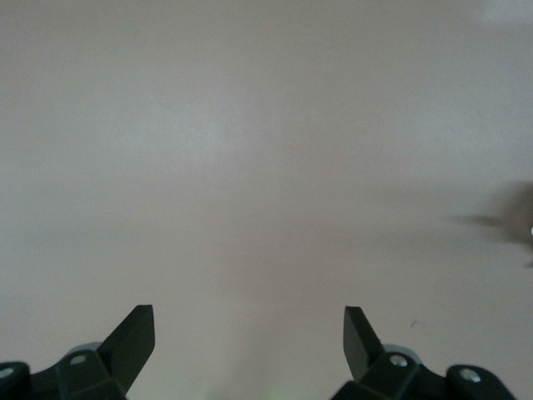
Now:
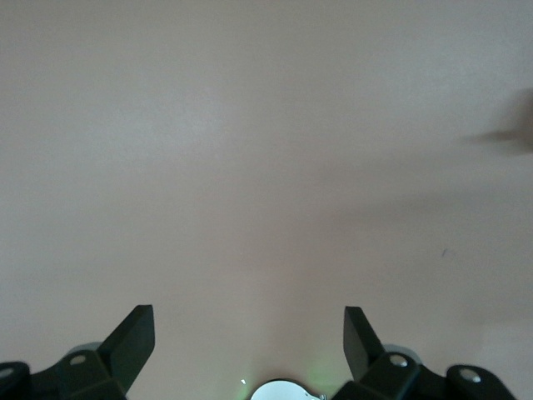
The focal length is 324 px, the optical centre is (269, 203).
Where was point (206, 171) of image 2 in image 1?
[197, 201]
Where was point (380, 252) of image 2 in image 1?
hidden
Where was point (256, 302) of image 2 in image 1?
[222, 333]
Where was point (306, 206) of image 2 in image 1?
[286, 252]
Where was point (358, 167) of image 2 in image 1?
[342, 225]
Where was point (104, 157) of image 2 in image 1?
[107, 171]
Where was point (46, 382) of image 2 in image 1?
on the gripper
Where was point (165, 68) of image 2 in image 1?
[177, 100]
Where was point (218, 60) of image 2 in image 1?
[227, 101]
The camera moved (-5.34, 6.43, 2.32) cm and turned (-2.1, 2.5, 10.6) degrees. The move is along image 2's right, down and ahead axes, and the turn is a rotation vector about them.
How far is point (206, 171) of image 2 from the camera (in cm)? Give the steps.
In image 1: (197, 201)
Lens distortion: small
Without the rotation = (197, 201) rotated by (2.1, -2.5, -10.6) degrees = (182, 204)
Disparity in y = 204 - 171 = 33 px
Pixels from centre = 204 - 203 = 1 px
Depth = (focal length · move down - pixels from centre · move ahead) / disparity = (324 · 6.43 - 1 · 2.32) / 33 = (2083.32 - 2.32) / 33 = 2081 / 33 = 63.1 cm
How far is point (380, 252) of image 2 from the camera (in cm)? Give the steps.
In image 1: hidden, so can't triangulate
Depth ≈ 65.7 cm
